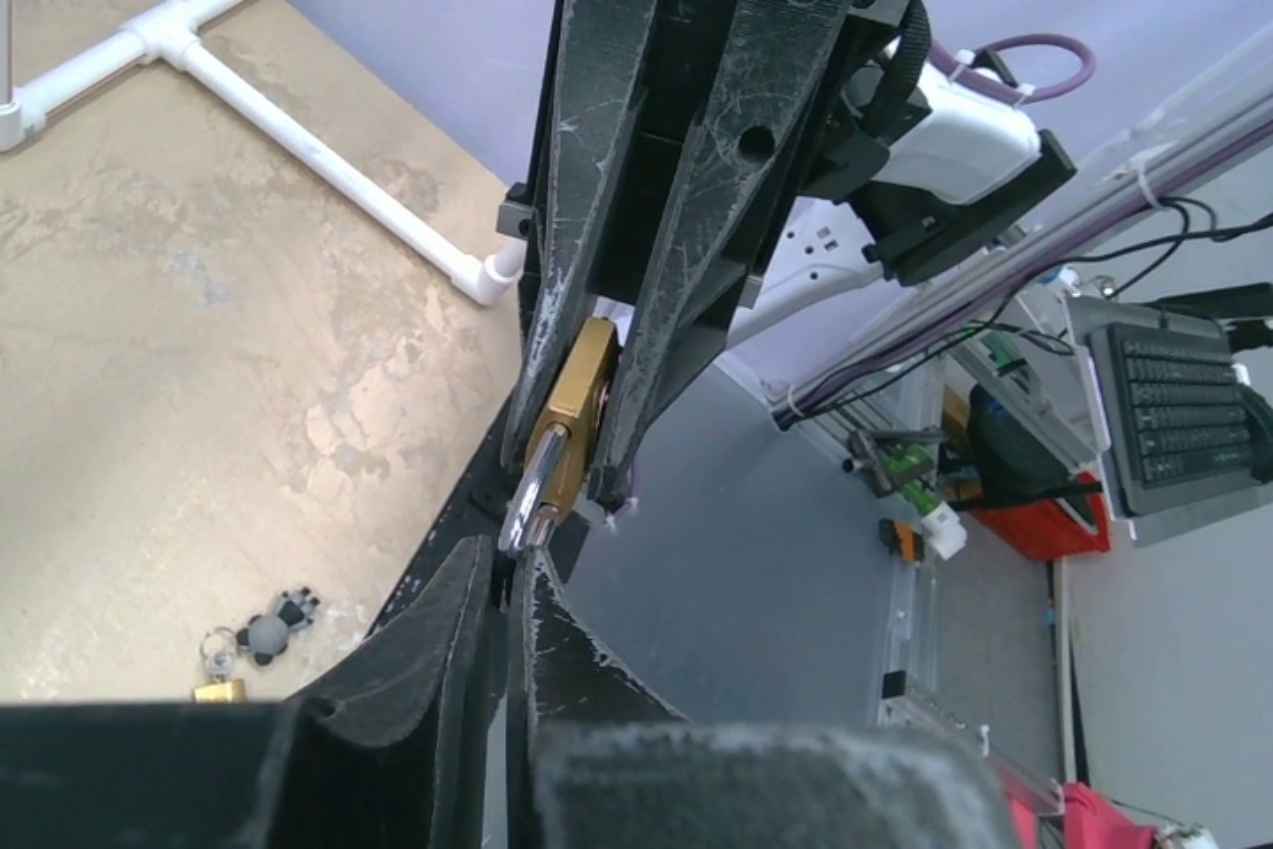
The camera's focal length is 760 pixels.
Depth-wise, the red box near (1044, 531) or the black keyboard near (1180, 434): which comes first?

the black keyboard

